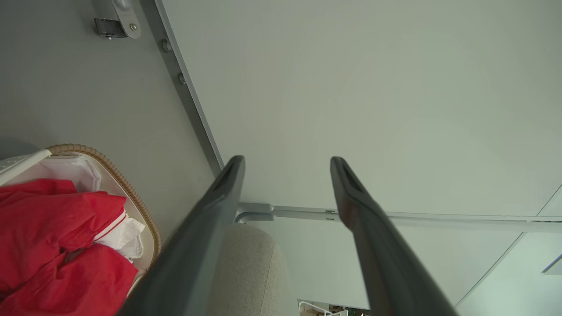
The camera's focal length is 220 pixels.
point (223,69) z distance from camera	24 in
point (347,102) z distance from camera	23 in
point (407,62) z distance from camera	20 in
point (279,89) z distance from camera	24 in
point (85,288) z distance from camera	10 in
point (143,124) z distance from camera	22 in
